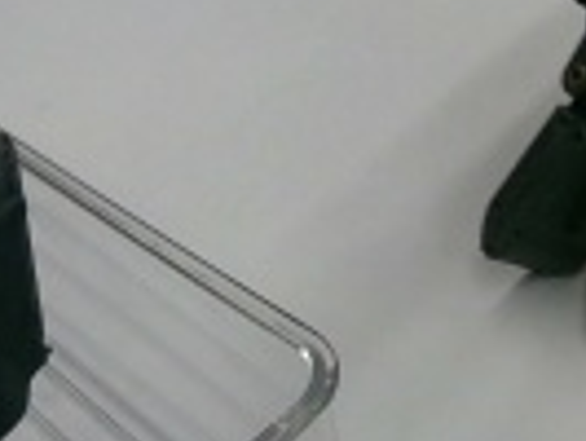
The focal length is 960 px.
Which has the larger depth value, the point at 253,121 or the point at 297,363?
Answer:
the point at 253,121
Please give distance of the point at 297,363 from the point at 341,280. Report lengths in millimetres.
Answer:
113 mm
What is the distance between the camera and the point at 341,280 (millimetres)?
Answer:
253 mm
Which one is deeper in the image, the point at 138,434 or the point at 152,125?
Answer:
the point at 152,125
